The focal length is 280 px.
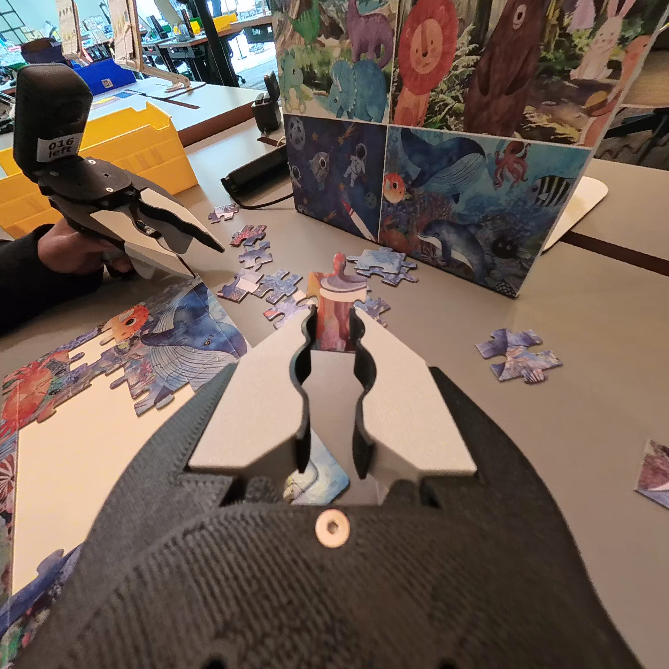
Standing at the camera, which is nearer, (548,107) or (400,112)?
(548,107)

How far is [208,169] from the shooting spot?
562mm

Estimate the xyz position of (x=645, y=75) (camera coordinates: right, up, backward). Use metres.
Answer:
(0.178, 0.148, -0.161)

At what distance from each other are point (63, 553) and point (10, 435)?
0.135 metres

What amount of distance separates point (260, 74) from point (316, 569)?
588.0 centimetres

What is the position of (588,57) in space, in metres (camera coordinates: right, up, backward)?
(0.134, 0.146, -0.148)

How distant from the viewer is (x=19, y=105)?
0.736ft

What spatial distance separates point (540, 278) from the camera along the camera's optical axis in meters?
0.254

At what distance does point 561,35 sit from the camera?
151 mm

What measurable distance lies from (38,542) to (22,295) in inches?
10.84

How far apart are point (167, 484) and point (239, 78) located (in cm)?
577.5

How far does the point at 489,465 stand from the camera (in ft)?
0.211

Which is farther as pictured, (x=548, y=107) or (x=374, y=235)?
(x=374, y=235)

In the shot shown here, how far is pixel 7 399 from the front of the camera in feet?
0.883

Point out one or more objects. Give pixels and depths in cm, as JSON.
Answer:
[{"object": "yellow bin", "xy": [127, 155], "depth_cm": 43.6}, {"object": "board", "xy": [72, 470], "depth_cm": 21.3}, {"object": "picture box", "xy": [452, 163], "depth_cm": 22.3}]

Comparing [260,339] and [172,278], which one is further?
[172,278]

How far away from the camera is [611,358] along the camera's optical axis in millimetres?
199

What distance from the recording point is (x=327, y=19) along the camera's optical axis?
0.236 m
